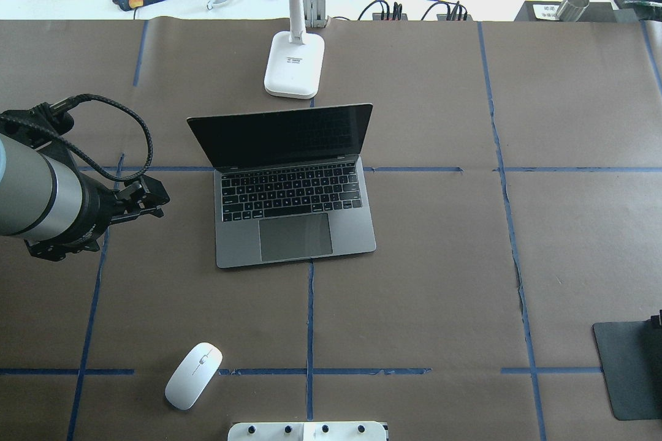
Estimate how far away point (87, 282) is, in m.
0.809
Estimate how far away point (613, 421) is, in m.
0.733
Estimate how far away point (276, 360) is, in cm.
76.1
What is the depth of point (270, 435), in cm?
70.6
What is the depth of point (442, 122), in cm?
94.1
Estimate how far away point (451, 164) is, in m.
0.901
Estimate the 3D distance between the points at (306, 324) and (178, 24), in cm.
77.2
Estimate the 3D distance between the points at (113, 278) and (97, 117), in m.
0.367
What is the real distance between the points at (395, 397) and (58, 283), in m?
0.653
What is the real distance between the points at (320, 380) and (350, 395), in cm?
5.8
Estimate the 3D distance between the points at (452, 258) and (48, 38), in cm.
105.3
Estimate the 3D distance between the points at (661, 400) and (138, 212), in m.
0.897
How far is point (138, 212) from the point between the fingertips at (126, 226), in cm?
7.7
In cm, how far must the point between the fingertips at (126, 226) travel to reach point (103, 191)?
13.9
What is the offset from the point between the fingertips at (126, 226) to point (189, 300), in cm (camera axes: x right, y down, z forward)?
1.0, 14.1, 23.5
